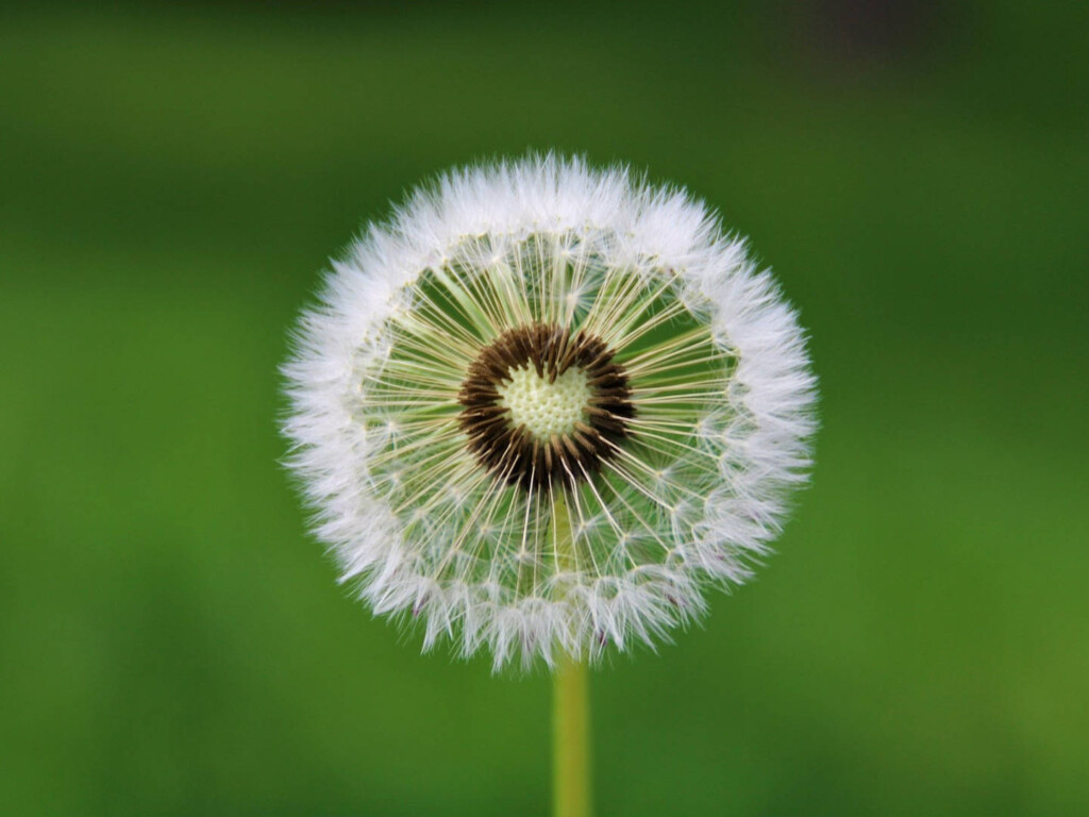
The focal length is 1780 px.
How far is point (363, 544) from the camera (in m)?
0.155
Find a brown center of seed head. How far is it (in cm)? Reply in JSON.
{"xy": [520, 439], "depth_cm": 15.1}
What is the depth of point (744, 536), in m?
0.151
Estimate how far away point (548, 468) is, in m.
0.150
